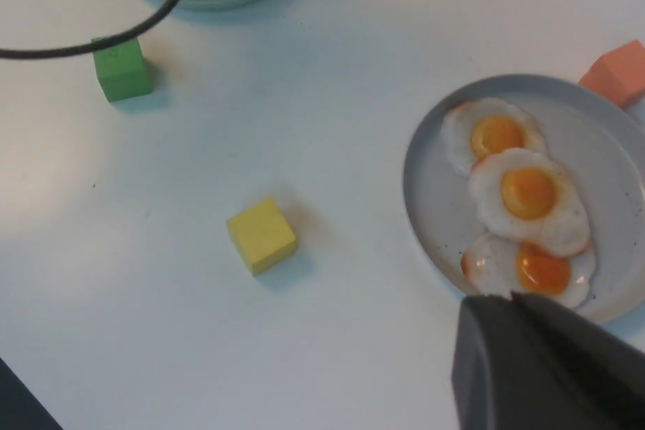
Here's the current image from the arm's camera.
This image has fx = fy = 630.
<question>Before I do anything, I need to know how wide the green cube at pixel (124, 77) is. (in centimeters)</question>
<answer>about 3.7 cm</answer>
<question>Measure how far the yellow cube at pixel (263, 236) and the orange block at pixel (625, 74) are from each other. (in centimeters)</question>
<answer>about 28.4 cm</answer>
